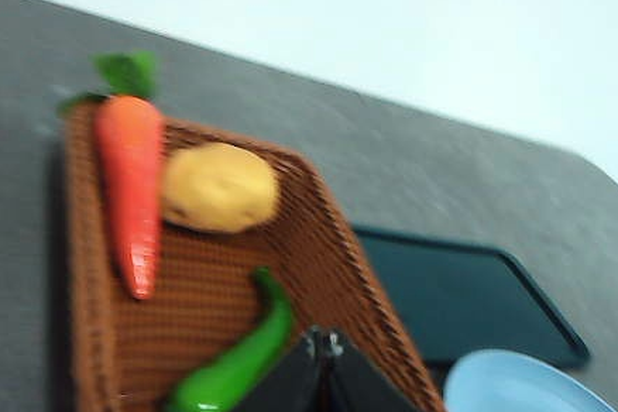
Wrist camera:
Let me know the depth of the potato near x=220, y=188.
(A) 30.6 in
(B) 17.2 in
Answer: B
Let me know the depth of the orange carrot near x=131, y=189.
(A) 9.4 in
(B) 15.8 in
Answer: B
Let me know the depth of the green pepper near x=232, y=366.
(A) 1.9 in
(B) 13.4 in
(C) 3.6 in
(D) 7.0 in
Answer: B
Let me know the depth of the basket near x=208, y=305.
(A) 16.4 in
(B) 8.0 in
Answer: A
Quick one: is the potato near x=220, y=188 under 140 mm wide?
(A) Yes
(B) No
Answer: A
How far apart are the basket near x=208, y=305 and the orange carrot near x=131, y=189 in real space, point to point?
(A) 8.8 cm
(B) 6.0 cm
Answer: A
